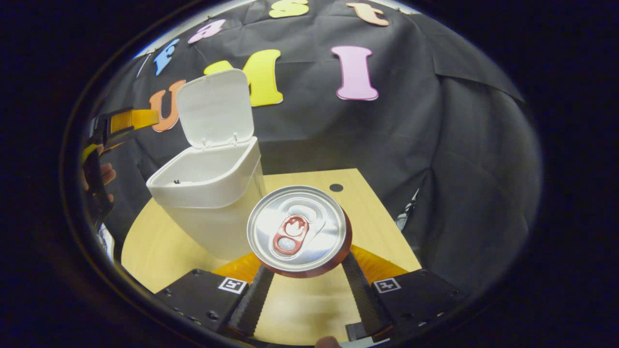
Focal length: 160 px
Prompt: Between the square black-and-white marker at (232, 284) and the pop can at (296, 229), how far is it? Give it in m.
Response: 0.056 m

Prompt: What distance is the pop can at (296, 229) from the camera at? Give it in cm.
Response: 8.8 cm

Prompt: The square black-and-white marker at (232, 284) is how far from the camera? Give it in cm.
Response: 5.7 cm

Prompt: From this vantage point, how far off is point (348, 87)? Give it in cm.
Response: 47.2 cm

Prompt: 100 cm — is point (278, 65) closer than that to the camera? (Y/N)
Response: Y

